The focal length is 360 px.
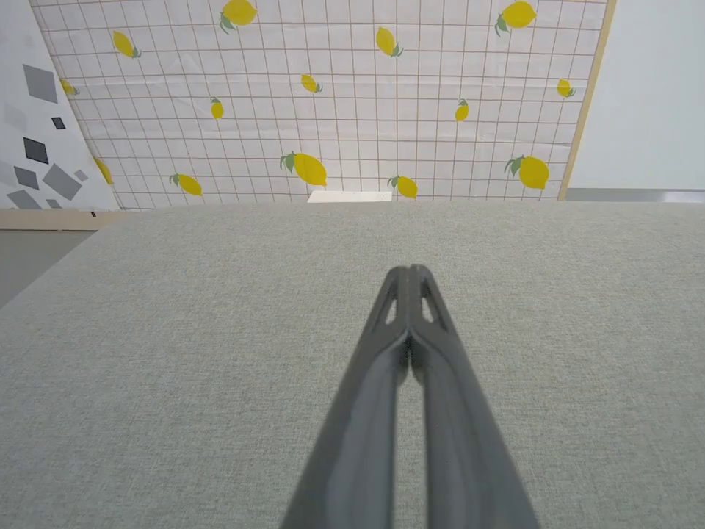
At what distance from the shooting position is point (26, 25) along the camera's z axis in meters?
0.828

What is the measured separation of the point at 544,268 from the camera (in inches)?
12.15

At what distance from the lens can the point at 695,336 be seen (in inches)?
9.15

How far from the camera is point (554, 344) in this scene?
0.795 feet

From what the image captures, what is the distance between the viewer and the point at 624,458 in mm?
181

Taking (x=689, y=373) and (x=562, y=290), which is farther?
(x=562, y=290)

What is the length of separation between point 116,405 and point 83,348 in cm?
7.4

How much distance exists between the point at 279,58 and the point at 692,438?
3.028 ft

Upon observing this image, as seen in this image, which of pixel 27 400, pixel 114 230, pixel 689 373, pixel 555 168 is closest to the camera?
pixel 689 373

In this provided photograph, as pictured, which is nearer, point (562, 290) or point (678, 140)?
point (562, 290)

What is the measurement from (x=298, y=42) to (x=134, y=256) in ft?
2.056

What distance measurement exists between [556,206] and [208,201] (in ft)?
3.085

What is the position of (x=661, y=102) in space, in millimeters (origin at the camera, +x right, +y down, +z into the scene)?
(866, -457, 874)

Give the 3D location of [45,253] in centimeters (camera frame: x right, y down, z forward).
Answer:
(-88.7, -3.2, 112.2)

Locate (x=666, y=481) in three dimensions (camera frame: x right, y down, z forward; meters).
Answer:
(0.167, 0.117, 0.169)

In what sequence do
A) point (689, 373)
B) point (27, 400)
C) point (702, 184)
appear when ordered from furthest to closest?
point (702, 184) > point (27, 400) > point (689, 373)

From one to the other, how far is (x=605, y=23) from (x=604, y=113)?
31.3cm

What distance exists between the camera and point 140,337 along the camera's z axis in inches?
11.75

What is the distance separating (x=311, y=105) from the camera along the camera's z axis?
34.05 inches

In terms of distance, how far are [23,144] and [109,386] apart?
112.4cm

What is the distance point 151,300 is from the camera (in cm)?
33.4

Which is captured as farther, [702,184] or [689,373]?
[702,184]

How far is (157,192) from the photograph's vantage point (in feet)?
3.530
